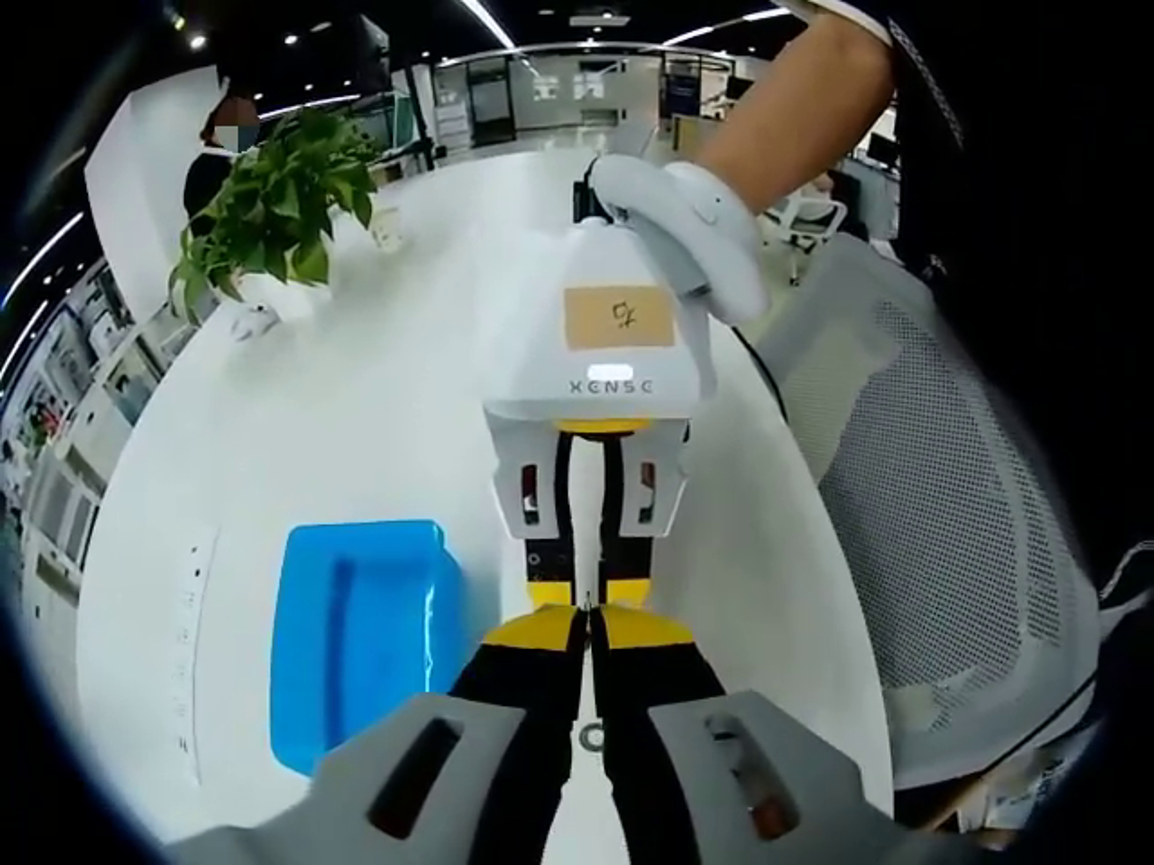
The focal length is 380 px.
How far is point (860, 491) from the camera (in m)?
0.261
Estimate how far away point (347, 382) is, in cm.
36.8
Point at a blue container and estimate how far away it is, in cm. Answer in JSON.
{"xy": [366, 629], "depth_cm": 20.4}
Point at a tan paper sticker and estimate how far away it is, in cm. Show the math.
Position in the image: (606, 316)
Edges: (565, 318), (673, 318)
Apparent span = 673 − 565 = 108 px
Actual span ≈ 2.5 cm
Depth = focal length × actual span ÷ apparent span = 380 × 2.5 ÷ 108 = 8.8 cm
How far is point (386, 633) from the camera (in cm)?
20.4
